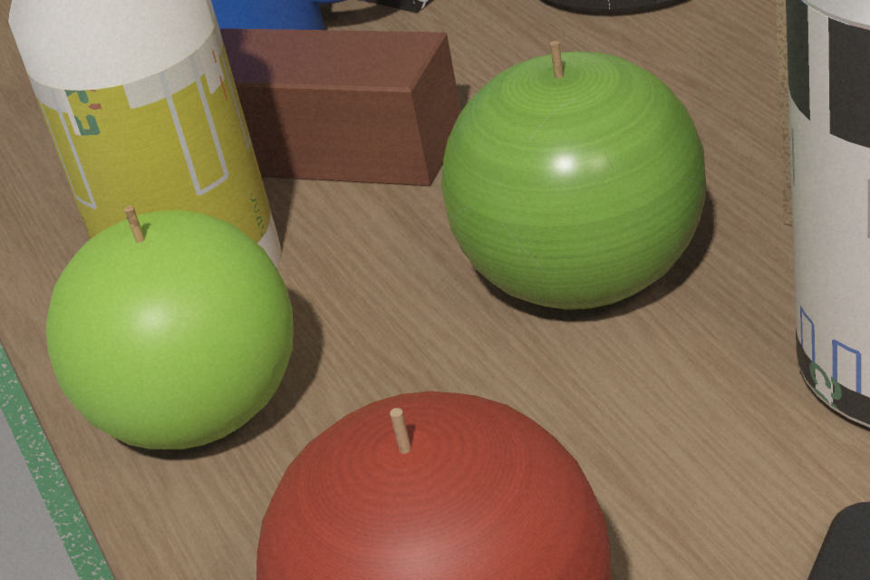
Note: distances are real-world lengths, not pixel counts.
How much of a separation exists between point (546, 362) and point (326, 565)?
14.4cm

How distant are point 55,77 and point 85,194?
0.04 metres

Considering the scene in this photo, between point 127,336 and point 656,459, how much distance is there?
0.14 metres

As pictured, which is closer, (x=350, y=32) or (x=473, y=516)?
(x=473, y=516)

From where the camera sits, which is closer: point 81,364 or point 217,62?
point 81,364

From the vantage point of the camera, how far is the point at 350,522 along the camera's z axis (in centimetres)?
30.4

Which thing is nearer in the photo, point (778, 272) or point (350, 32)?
point (778, 272)

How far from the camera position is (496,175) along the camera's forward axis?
41.1cm

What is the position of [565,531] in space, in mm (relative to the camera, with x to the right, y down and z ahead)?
(26, 48, 309)

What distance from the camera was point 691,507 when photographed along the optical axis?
15.02 inches

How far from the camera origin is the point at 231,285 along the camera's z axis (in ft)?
1.31

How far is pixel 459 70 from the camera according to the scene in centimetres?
56.8

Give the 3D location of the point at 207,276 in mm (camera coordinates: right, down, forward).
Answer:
(-58, -3, 396)

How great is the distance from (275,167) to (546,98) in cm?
14.2

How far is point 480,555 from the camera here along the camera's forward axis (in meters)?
0.30

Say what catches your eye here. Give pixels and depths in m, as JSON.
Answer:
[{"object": "block", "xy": [345, 102], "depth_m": 0.499}]

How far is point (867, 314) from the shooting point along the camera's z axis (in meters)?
0.36

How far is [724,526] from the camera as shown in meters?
0.38
